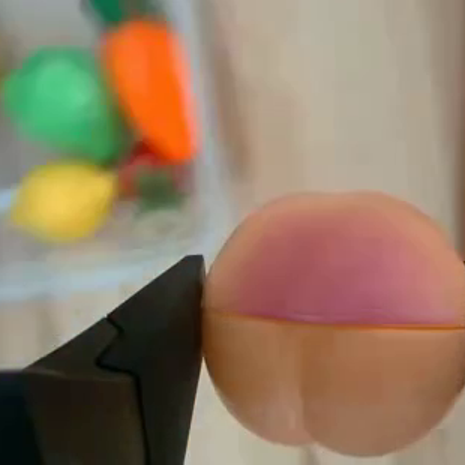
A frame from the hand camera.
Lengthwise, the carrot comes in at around 0.07 metres.
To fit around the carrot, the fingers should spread 0.03 metres.
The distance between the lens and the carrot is 0.23 metres.
